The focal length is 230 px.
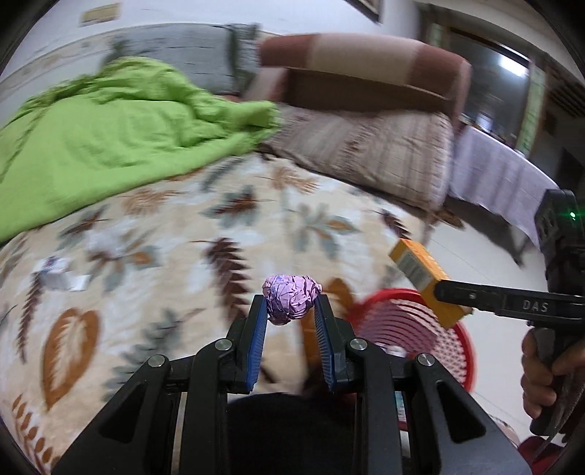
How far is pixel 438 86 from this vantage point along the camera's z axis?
0.44 metres

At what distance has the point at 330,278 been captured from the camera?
0.32 m

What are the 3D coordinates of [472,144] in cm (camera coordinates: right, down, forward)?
(136.5, -74.7, 116.1)

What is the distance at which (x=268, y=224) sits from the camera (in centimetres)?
40.1

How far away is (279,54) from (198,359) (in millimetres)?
1136

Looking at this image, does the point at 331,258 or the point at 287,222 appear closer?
the point at 331,258

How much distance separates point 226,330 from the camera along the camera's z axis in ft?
0.77

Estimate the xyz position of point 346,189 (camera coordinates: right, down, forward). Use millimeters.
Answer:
(141, -139, 555)

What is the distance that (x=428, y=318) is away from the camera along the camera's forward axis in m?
0.29

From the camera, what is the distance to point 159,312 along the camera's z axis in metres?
0.23

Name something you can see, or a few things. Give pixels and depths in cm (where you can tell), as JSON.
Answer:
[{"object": "red mesh basket", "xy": [412, 339]}, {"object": "striped pillow", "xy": [373, 149], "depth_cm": 55.8}, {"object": "crumpled purple foil ball", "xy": [290, 299], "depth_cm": 11.7}, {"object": "leaf-patterned blanket", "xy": [153, 255], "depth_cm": 30.8}, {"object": "small white box", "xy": [54, 277]}, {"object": "orange box", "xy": [424, 277], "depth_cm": 18.0}]

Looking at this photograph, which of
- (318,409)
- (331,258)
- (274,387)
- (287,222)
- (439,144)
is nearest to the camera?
(318,409)

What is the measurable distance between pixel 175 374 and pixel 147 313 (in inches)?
8.51

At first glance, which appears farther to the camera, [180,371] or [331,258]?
[331,258]

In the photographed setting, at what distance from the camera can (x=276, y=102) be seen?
862 mm

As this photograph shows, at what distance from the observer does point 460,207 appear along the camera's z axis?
1655mm

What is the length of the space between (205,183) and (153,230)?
0.21m

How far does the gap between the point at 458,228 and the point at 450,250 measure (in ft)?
1.35
